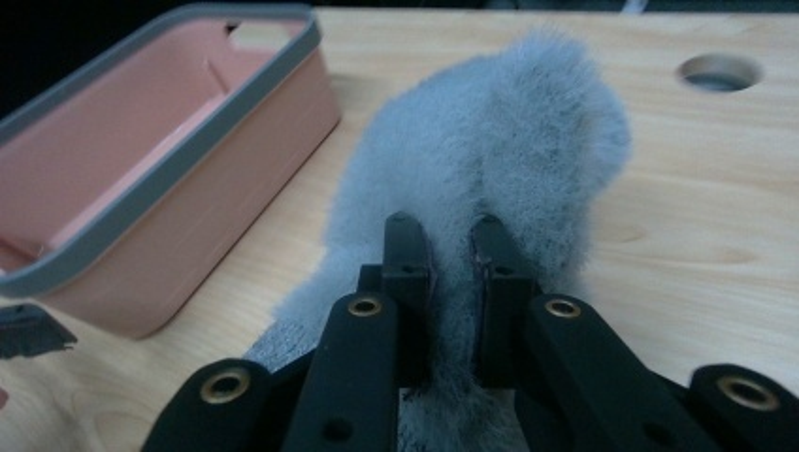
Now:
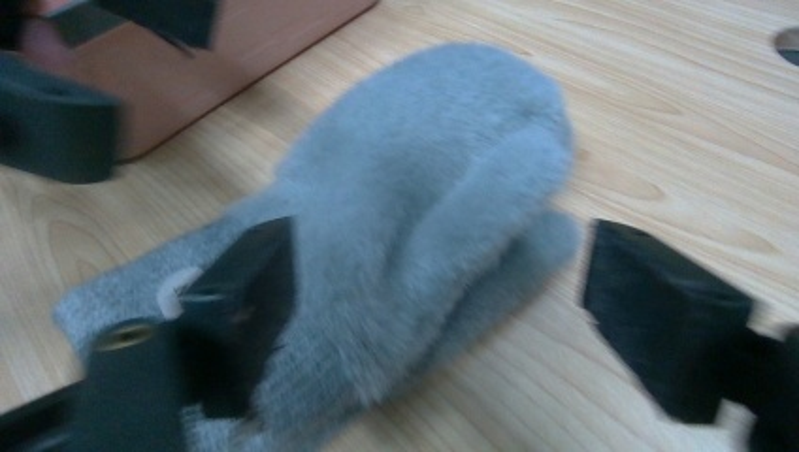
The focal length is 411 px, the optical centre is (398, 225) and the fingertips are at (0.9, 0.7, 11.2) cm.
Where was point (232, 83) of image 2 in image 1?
[234, 233]
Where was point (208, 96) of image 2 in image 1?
[214, 252]
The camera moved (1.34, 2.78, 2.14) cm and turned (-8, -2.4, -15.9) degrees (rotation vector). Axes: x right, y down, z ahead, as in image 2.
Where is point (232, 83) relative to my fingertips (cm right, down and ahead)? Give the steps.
Match in image 1: (234, 233)
Lens distortion: small
Without the rotation = (234, 233) rotated by (8, 2.4, 15.9) degrees = (263, 133)
Disparity in y = 133 - 83 = 50 px
Pixels from centre = 133 - 225 = -92 px
Depth = (focal length * move down - pixels from centre * move ahead) / disparity = (411 * 2.78 - (-92) * 2.14) / 50 = (1142.58 - (-196.88)) / 50 = 1339.46 / 50 = 26.8 cm
Right of the camera = (x - centre x) * depth / focal length = (232 - 398) * 26.8 / 411 = -10.8 cm
Down from the camera = (y - centre y) * depth / focal length = (83 - 225) * 26.8 / 411 = -9.3 cm
Offset = (right, down, depth) - fingertips = (-10.8, -9.3, 26.8) - (0.9, 0.7, 11.2) = (-11.7, -10.0, 15.6) cm
Would the fingertips close on that exact spot? no
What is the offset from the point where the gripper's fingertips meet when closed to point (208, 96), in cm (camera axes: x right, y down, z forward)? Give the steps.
Match in image 1: (214, 252)
Lens distortion: small
Without the rotation = (214, 252) rotated by (8, 2.4, 15.9) degrees = (240, 147)
Disparity in y = 147 - 96 = 51 px
Pixels from centre = 147 - 225 = -78 px
Depth = (focal length * move down - pixels from centre * move ahead) / disparity = (411 * 2.78 - (-78) * 2.14) / 51 = (1142.58 - (-166.92)) / 51 = 1309.5 / 51 = 25.7 cm
Right of the camera = (x - centre x) * depth / focal length = (208 - 398) * 25.7 / 411 = -11.9 cm
Down from the camera = (y - centre y) * depth / focal length = (96 - 225) * 25.7 / 411 = -8.1 cm
Offset = (right, down, depth) - fingertips = (-11.9, -8.1, 25.7) - (0.9, 0.7, 11.2) = (-12.8, -8.8, 14.5) cm
Would the fingertips close on that exact spot? no
